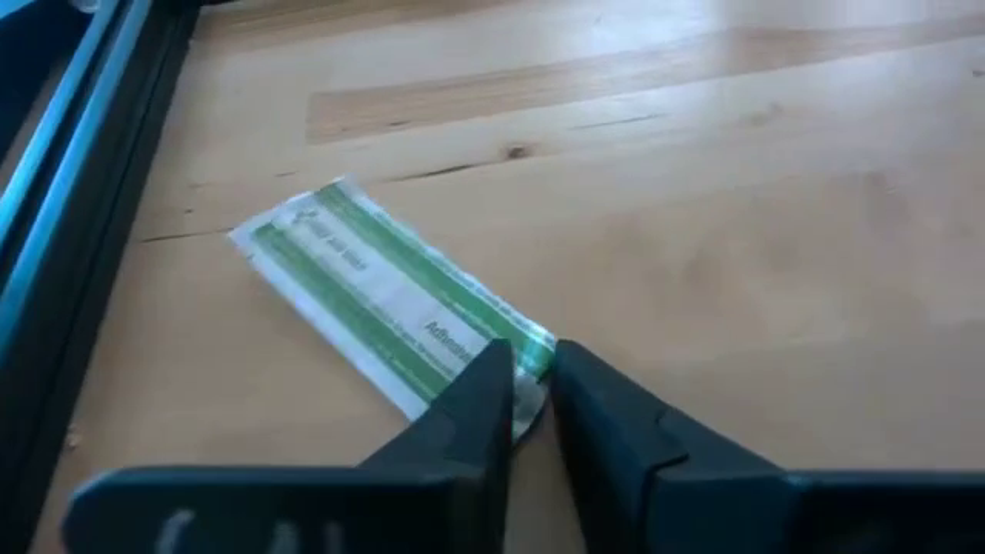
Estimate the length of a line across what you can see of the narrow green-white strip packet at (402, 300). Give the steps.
True span ~ 3.1 cm
Opposite edges: (353, 364), (439, 253)
Span in pixels = sqrt((439 - 353)**2 + (364 - 253)**2) = 140 px
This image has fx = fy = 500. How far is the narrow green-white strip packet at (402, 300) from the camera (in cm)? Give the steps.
Depth = focal length * true span / span in pixels = 500 * 3.1 / 140 = 11.1 cm
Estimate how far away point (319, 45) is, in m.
0.16
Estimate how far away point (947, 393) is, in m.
0.10
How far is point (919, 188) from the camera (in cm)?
12.4
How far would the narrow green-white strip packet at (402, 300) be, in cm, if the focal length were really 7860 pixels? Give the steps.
Depth = focal length * true span / span in pixels = 7860 * 3.1 / 140 = 174.0 cm
